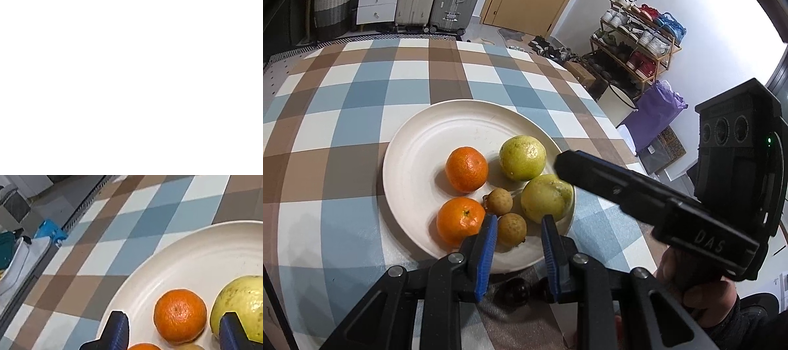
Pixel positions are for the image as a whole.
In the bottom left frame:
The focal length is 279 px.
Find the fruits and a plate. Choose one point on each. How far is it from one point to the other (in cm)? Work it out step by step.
Fruits: pixel (181, 315), depth ~ 20.4 cm
Plate: pixel (251, 251), depth ~ 24.7 cm
Gap in the image plane ~ 8.1 cm
Depth gap = 24.7 - 20.4 = 4.3 cm
Total distance = sqrt(gap in the image plane**2 + depth gap**2) = sqrt(8.1**2 + 4.3**2) = 9.2 cm
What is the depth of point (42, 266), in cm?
84.9
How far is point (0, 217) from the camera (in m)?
1.317
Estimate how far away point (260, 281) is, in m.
0.172
